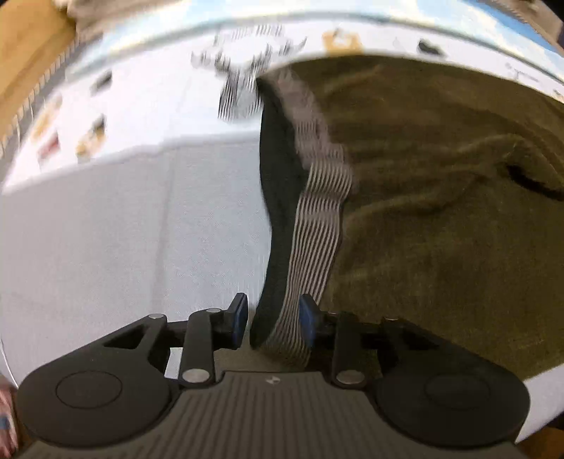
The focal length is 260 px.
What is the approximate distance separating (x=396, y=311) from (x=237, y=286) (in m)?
0.121

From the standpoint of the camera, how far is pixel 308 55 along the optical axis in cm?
30.9

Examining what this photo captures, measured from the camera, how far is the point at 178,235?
0.224m

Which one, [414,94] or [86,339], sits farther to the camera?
[414,94]

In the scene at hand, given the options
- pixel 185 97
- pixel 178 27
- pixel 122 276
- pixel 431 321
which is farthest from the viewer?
pixel 178 27

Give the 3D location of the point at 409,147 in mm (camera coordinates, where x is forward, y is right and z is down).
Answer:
(209, 125, -82)

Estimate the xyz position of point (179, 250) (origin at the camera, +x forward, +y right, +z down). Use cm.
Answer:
(21.9, -8.3, 1.3)

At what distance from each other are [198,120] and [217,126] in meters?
0.032

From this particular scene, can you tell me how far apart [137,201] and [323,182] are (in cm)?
18.9

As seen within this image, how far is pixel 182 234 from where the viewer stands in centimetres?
22.4

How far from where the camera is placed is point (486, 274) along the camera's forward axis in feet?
0.530

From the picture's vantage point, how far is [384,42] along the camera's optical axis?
0.316 m

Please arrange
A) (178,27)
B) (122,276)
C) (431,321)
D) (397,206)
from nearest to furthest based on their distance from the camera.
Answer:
(431,321), (397,206), (122,276), (178,27)

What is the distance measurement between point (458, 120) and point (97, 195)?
437mm

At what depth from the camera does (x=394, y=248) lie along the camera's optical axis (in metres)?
0.177

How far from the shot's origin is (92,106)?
0.342 meters

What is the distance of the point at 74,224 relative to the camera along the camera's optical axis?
24.7cm

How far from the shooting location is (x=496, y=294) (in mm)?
154

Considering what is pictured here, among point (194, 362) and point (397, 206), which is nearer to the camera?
point (194, 362)

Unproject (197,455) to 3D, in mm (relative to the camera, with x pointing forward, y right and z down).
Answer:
(34, -14, 41)

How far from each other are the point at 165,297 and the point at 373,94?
0.292 meters

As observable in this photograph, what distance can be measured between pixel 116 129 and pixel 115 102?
0.080 metres

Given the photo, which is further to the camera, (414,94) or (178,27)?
(178,27)
